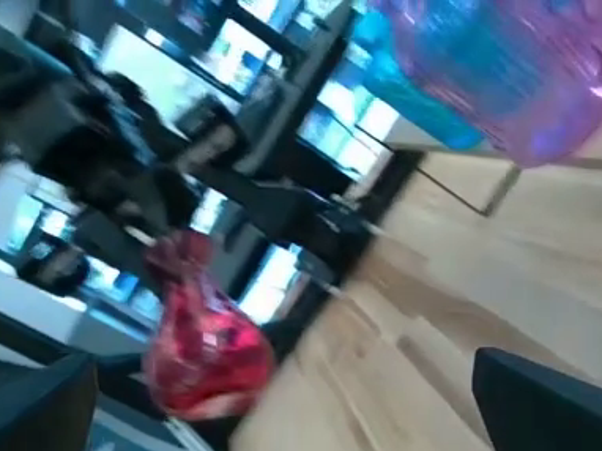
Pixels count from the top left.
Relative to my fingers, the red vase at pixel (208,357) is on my left.
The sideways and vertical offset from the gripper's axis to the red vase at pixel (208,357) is 3 centimetres to the left and 7 centimetres down.
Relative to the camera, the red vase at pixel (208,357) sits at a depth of 26 centimetres.
